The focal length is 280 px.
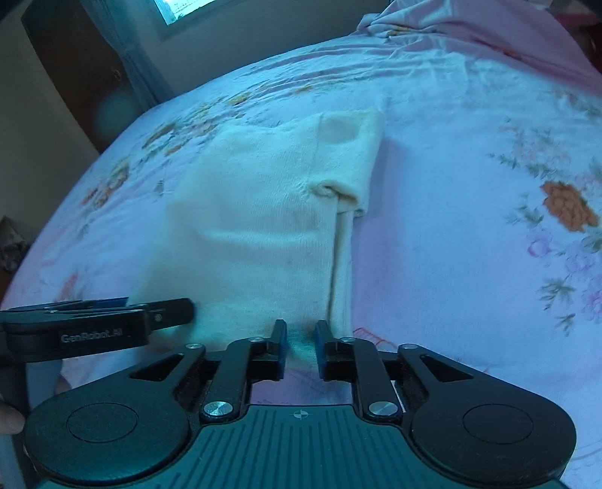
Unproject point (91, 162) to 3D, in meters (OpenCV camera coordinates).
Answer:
(-2.074, -0.969, 2.087)

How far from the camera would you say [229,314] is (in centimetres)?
16.7

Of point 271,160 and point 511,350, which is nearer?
point 511,350

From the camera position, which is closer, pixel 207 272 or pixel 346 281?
pixel 346 281

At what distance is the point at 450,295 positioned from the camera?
0.153m

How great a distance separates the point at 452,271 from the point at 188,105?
38.82 inches

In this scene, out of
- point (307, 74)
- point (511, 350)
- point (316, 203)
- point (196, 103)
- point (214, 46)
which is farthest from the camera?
point (214, 46)

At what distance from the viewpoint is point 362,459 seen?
0.136 ft

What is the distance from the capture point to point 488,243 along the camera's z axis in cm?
16.2

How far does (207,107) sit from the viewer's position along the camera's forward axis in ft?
2.074

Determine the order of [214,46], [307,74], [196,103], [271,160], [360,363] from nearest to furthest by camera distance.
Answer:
[360,363] < [271,160] < [307,74] < [196,103] < [214,46]

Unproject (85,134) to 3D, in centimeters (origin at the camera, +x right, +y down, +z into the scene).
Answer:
(-210.7, -123.7, 194.6)

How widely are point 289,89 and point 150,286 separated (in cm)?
47.6

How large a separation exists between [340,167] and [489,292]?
0.490 ft

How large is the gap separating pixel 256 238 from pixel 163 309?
87 millimetres

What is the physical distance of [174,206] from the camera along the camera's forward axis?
0.239m

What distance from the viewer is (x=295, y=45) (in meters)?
1.407

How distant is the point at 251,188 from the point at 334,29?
68.76 inches

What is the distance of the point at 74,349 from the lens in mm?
95

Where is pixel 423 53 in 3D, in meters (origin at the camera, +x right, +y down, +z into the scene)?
(0.266, -0.450, 0.445)

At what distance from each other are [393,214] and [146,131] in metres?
0.976

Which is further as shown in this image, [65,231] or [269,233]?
[65,231]

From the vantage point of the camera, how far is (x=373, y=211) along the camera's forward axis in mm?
214
